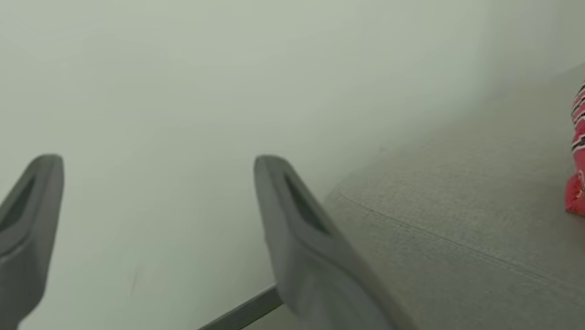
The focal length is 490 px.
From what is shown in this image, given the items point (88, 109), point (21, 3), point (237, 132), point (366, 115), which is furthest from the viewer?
point (366, 115)

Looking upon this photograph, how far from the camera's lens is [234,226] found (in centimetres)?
83.3

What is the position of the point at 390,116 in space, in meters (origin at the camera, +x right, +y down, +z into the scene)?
(0.190, -0.099, 1.046)

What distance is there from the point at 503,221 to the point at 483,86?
79.0 cm

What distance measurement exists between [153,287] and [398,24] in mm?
662

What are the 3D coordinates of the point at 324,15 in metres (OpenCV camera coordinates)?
(0.052, -0.254, 0.841)

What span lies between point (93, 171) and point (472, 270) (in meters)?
0.457

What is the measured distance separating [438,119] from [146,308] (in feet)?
2.470

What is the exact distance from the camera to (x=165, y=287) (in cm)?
76.5

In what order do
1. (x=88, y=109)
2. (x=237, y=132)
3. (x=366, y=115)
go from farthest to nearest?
(x=366, y=115) → (x=237, y=132) → (x=88, y=109)

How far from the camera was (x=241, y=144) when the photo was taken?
794mm

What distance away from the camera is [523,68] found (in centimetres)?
136.8

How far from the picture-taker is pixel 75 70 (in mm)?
568

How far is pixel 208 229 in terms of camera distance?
2.606 feet

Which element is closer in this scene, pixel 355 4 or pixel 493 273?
pixel 493 273

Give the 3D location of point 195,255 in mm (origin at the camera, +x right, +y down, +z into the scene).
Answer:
(-158, 150, 790)

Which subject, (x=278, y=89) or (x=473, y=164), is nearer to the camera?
(x=473, y=164)

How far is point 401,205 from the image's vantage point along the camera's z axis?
601 mm

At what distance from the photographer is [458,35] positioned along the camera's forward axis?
44.04 inches

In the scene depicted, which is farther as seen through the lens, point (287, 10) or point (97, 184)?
point (287, 10)

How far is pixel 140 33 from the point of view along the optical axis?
0.616 m

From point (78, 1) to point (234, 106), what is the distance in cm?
29.7

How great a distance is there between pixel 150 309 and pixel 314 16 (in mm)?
551
